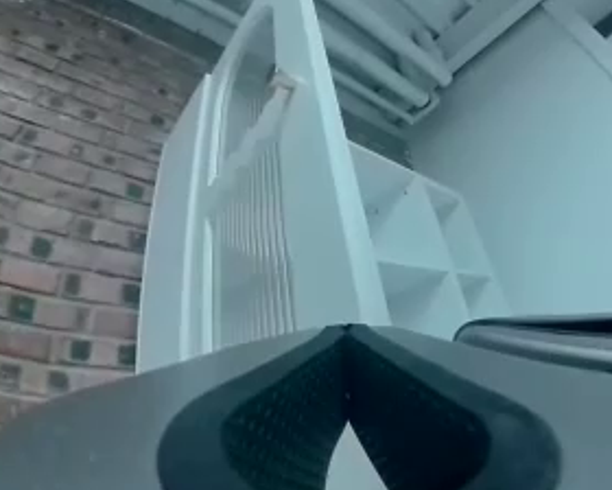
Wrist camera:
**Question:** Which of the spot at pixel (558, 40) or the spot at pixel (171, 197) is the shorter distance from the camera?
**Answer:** spot at pixel (171, 197)

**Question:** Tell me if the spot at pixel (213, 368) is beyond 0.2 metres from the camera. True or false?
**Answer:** false

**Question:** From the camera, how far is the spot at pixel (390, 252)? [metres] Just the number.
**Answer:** 1.023

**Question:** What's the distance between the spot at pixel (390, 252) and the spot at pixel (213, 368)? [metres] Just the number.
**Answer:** 0.975

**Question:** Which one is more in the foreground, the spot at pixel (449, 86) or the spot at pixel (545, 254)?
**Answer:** spot at pixel (545, 254)

